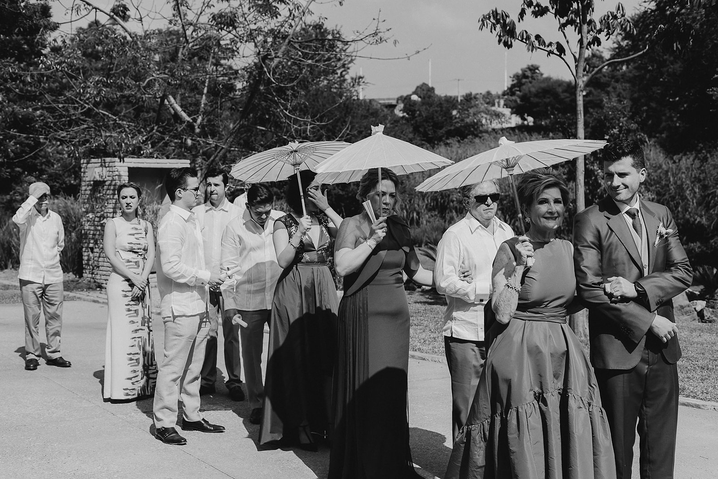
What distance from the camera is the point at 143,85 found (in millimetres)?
16000

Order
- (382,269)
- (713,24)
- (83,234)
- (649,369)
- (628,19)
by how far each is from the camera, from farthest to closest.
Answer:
1. (83,234)
2. (713,24)
3. (628,19)
4. (382,269)
5. (649,369)

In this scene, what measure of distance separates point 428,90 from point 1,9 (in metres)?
44.0

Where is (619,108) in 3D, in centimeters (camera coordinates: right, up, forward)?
(1137, 572, 3222)

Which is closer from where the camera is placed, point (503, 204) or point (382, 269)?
point (382, 269)

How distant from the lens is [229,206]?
25.7 feet

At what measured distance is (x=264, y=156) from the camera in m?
6.19

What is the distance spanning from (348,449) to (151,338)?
3.21m

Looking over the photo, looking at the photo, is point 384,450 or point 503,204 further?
point 503,204

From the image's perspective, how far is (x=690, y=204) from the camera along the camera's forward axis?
1494cm

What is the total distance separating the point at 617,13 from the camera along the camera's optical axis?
353 inches

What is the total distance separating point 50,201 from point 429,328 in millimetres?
12580

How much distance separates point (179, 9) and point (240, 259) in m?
11.0

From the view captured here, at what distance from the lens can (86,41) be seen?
1605cm

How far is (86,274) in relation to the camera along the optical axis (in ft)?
55.4

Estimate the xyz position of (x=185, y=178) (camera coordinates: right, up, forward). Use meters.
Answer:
(-1.38, 0.48, 5.88)

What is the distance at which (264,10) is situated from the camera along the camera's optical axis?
1575 centimetres

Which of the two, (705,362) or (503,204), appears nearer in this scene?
(705,362)

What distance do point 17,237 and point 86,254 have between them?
4.15 meters

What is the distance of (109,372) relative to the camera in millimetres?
6969

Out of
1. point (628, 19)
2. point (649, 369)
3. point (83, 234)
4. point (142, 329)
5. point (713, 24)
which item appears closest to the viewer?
point (649, 369)

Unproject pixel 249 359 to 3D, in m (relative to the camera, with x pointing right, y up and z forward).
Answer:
(-0.95, -1.04, 6.42)

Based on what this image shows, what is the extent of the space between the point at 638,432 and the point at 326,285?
268 cm
